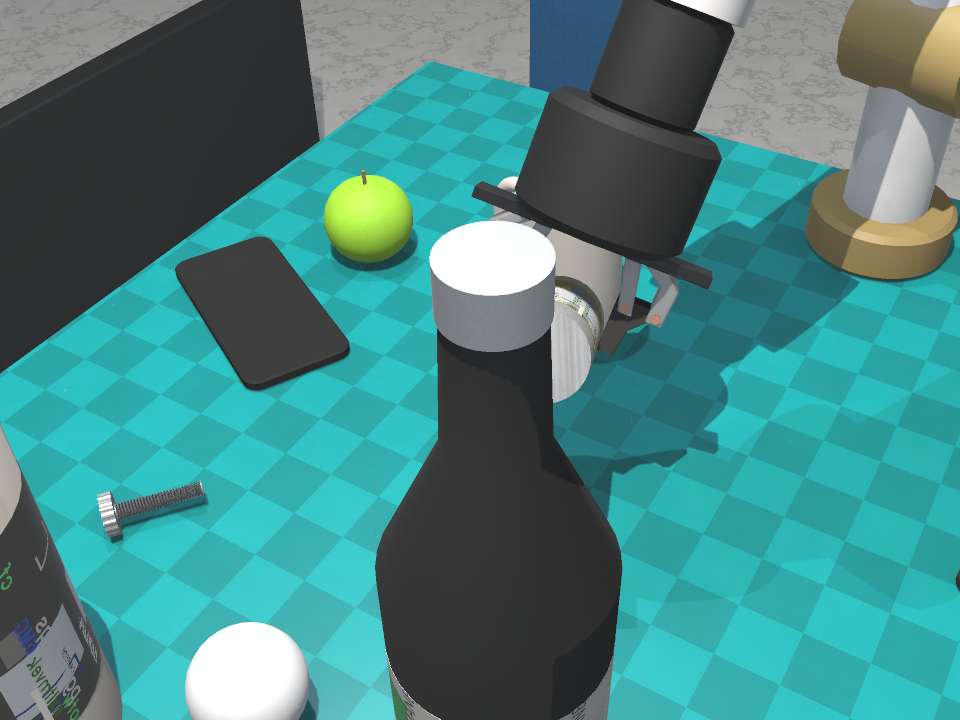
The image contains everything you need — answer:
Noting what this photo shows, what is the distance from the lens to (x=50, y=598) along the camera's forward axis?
1.385ft

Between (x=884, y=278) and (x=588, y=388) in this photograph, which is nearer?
(x=588, y=388)

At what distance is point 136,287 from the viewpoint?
74.7 cm

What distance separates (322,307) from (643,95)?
316mm

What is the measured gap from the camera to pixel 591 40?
2159 mm

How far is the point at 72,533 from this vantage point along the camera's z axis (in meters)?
0.584

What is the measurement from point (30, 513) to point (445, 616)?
0.630ft

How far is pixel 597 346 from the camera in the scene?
20.21 inches

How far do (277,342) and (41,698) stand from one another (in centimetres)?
29.8

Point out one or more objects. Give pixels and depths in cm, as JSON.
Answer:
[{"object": "bottle", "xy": [497, 512], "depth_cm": 28.9}, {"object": "bolt", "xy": [141, 505], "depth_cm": 57.9}]

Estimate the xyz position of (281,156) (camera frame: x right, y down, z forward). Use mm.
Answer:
(-416, -427, 2261)

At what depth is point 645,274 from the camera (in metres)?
0.744

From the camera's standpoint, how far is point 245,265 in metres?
0.749

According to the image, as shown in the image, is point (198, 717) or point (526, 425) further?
point (198, 717)

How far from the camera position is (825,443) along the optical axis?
0.621 m

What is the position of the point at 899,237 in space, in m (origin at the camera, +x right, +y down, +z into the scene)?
(0.276, -0.081, 0.710)

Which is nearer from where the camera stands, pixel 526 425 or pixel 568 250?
pixel 526 425

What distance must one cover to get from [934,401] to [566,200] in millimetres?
309
